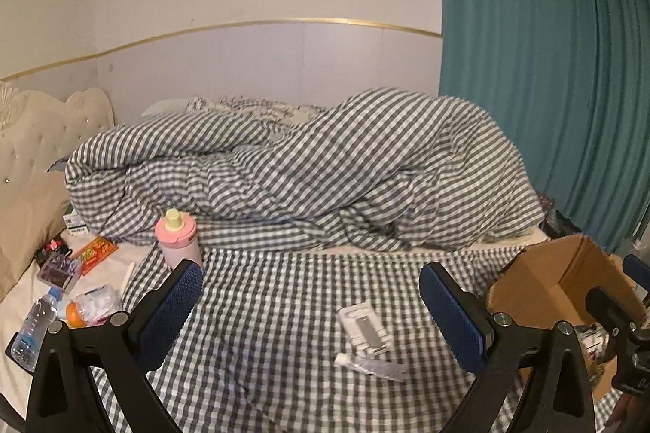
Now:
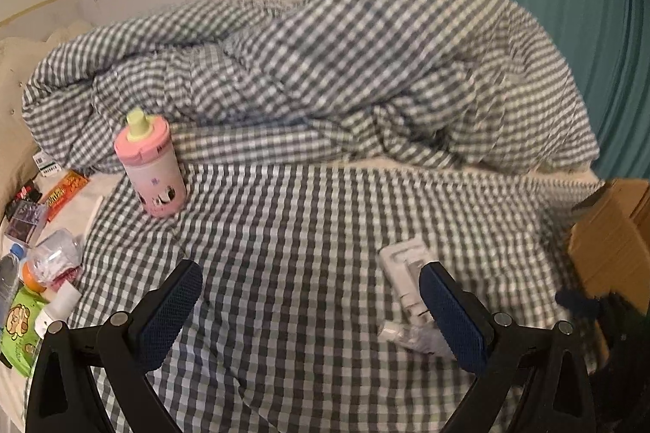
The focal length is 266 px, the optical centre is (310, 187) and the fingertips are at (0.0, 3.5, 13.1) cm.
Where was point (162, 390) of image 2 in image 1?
[189, 396]
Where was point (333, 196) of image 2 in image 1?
[309, 275]
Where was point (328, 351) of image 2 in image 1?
[302, 371]
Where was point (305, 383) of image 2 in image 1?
[287, 389]
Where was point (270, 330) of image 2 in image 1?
[264, 358]
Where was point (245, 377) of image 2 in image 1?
[248, 386]
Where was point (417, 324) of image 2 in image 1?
[361, 356]
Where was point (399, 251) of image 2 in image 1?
[351, 310]
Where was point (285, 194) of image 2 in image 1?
[275, 273]
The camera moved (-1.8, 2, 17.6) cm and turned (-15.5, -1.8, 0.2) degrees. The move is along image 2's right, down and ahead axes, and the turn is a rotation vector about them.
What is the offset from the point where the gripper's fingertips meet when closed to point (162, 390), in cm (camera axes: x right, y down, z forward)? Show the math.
Match in image 1: (189, 396)
Lens distortion: too large to triangulate
Depth by eye: about 18.4 cm
Right of the camera: about -15.5 cm
Down from the camera: about 21.3 cm
From the fingertips = (right, down, depth) - fingertips = (-15.5, 21.3, 18.4) - (0.0, 3.5, 13.1) = (-15.5, 17.8, 5.3) cm
Would closing now pinch that exact spot? no
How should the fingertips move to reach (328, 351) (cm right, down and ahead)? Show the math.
Match in image 1: (302, 371)
Lens distortion: too large to triangulate
Depth by eye: about 23.0 cm
Right of the camera: about 1.9 cm
Down from the camera: about 16.4 cm
From the fingertips = (right, down, depth) - fingertips = (1.9, 16.4, 23.0) - (0.0, 3.5, 13.1) = (1.9, 12.9, 9.9) cm
Would closing now pinch that exact spot? no
